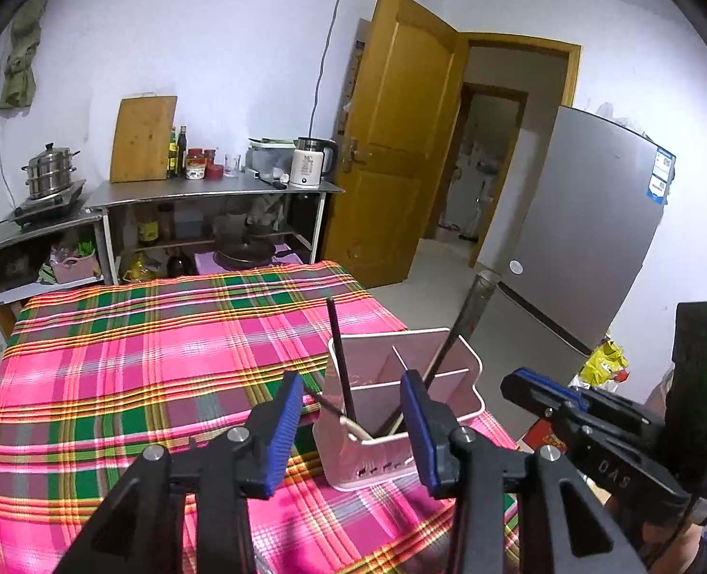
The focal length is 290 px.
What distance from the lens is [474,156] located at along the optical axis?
132.96 inches

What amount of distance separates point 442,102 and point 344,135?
2.506ft

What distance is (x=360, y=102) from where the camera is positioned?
1.292m

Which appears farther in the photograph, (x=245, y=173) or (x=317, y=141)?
(x=245, y=173)

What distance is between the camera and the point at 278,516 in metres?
0.215

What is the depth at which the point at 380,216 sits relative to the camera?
5.903ft

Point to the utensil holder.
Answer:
[454,356]

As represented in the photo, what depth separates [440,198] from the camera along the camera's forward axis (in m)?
3.277

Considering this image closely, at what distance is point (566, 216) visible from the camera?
0.807m

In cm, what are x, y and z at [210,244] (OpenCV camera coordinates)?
(-75.8, -23.4, 141.8)

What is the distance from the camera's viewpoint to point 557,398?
133 millimetres

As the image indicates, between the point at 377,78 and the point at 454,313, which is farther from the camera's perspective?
the point at 454,313

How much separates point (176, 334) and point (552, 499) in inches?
18.47

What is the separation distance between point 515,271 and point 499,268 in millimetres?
1977

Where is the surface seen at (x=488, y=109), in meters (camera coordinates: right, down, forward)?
(1.576, -2.097, 2.709)

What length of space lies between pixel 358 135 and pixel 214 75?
2.772 ft

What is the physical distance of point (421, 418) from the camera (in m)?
0.085

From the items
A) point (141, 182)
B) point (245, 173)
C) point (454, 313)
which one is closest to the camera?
point (141, 182)
